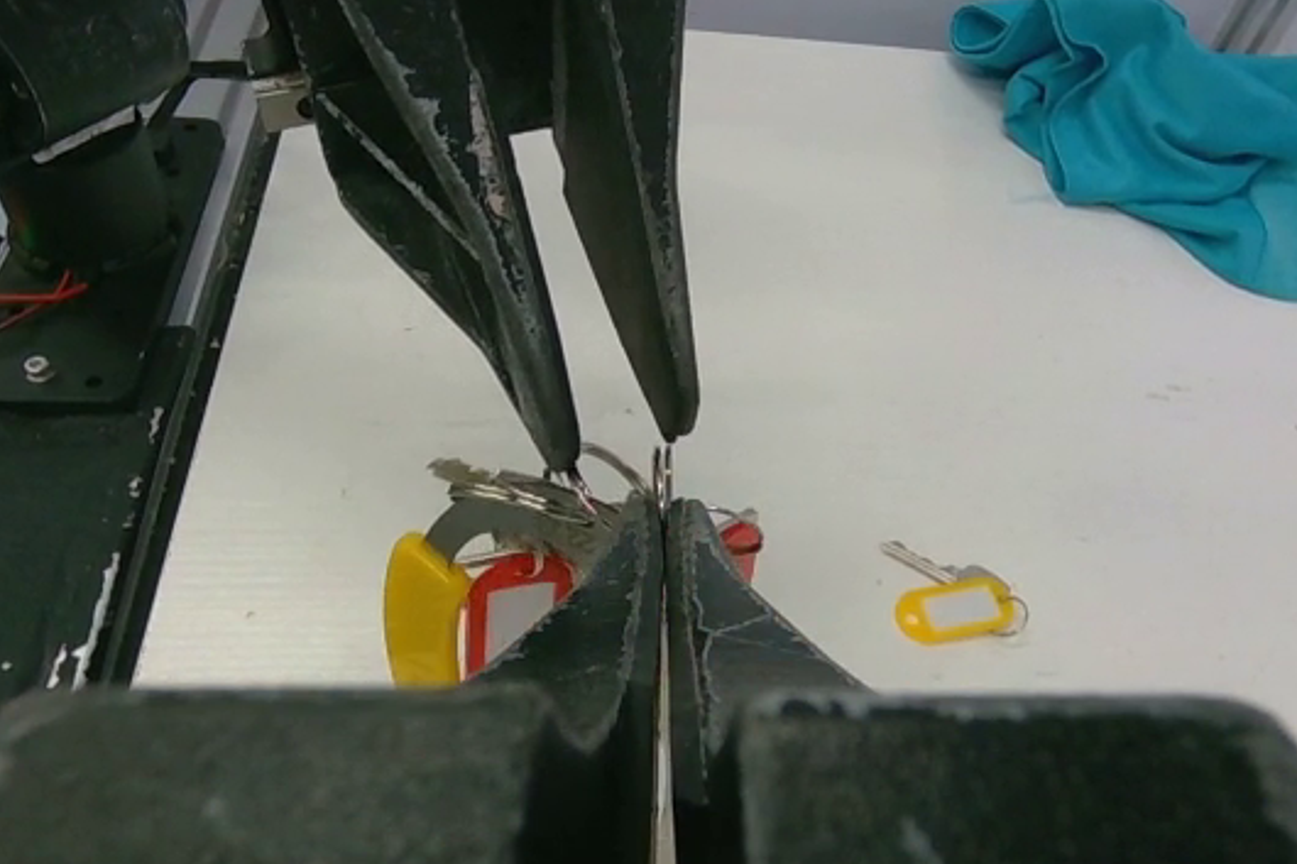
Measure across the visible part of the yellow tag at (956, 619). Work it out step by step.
Actual size ≈ 2.3 cm
Endpoints: (949, 583), (961, 641)
Apparent size = √((961 - 949)² + (641 - 583)²) = 59 px
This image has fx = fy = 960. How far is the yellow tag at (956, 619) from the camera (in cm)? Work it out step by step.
Distance from the camera = focal length · actual size / apparent size = 960 · 2.3 / 59 = 37.4 cm
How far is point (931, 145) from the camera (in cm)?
59.5
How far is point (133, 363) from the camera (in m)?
0.386
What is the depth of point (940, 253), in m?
0.524
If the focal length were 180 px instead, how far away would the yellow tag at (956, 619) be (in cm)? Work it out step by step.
Distance from the camera = focal length · actual size / apparent size = 180 · 2.3 / 59 = 7.0 cm
